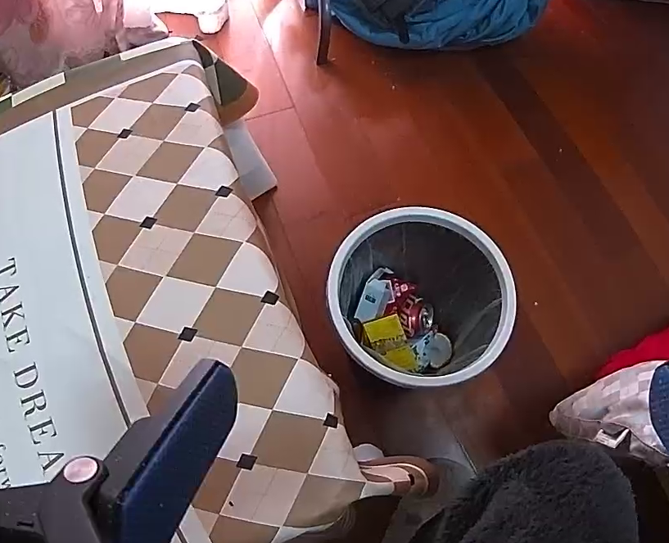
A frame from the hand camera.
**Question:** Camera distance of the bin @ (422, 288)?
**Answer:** 0.813 m.

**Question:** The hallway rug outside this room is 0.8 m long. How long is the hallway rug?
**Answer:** 0.8 m

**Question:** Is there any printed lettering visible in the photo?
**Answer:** Yes, there is.

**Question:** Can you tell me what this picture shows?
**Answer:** A view from above of a table with a diamond-patterned cover beside a round, white-rimmed bin holding some rubbish, on a reddish-brown wood floor.

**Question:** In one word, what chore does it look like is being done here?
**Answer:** Tidying

